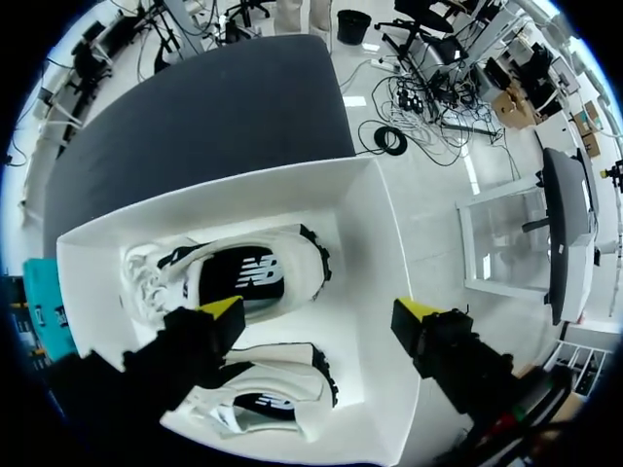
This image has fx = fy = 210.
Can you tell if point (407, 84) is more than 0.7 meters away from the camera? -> Yep
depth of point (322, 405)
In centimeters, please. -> ~14.8 centimeters
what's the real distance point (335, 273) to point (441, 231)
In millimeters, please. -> ~1092 millimeters
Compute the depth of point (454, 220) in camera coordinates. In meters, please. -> ~1.066 meters
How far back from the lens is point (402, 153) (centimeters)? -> ~108.0 centimeters
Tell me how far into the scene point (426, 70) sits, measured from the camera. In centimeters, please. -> ~94.2 centimeters
